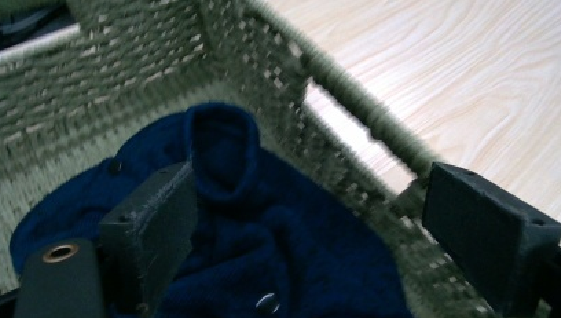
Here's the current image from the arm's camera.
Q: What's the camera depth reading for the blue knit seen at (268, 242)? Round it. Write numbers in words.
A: Seventeen centimetres
